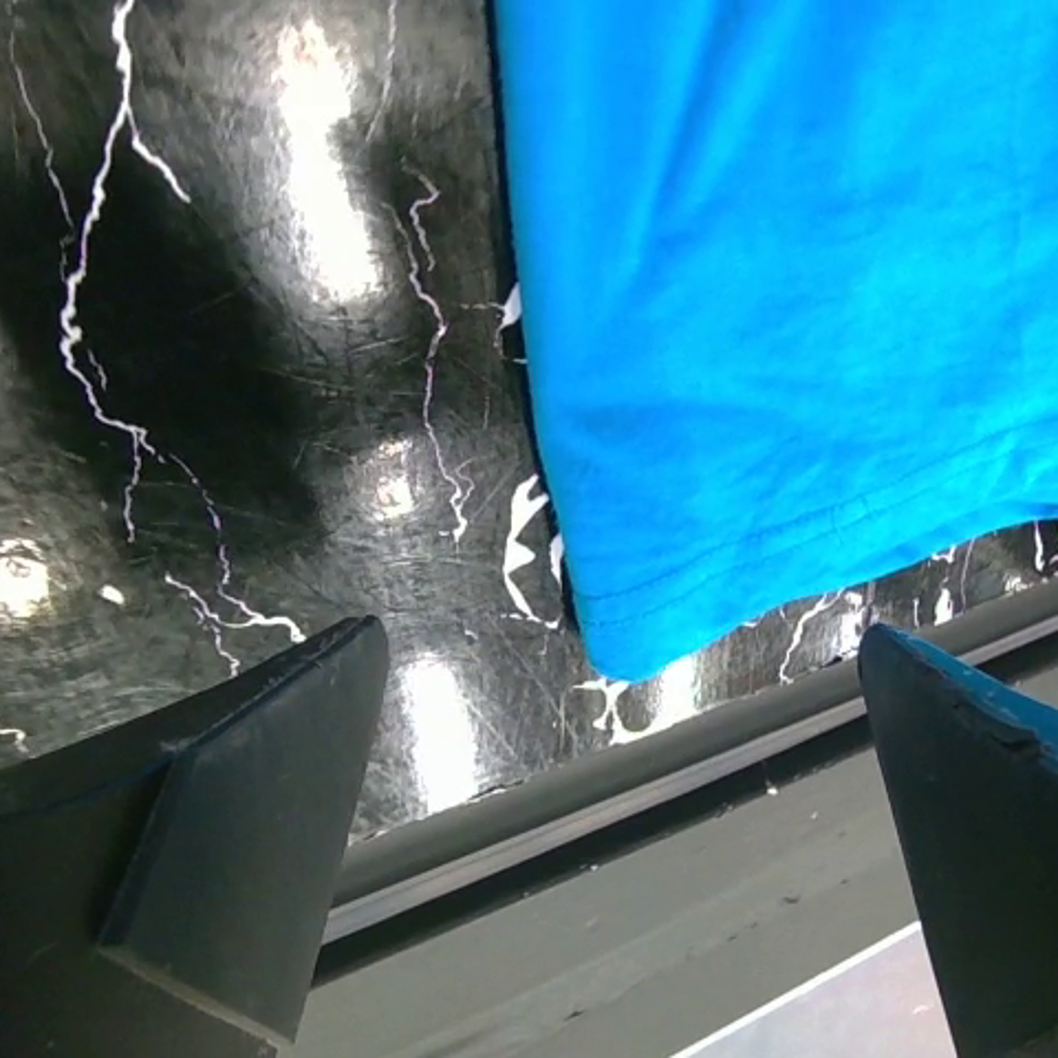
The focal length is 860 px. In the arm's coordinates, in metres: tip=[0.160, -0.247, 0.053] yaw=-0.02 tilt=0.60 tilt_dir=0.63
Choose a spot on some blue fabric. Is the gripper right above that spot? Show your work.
Blue fabric: pixel (862, 258)
Spot straight below the gripper: (524, 535)
Gap right in the image ≈ 0.073 m
Gap up in the image ≈ 0.053 m
Image right, in the arm's axes = (cos(yaw), sin(yaw)) = (cos(-0.02), sin(-0.02)) = (1.000, -0.020)
Image up, in the arm's axes = (-sin(yaw), cos(yaw)) = (0.020, 1.000)
Move = gap right * image right + gap up * image up = 0.073 * (1.000, -0.020) + 0.053 * (0.020, 1.000) = (0.074, 0.052) m
Goal = tip + move = (0.160, -0.247) + (0.074, 0.052) = (0.234, -0.195) m
Distance to move = sqrt(0.074^2 + 0.052^2) = 0.090 m
Lined up (within 0.02 m)? 0.090 >= 0.02, so no
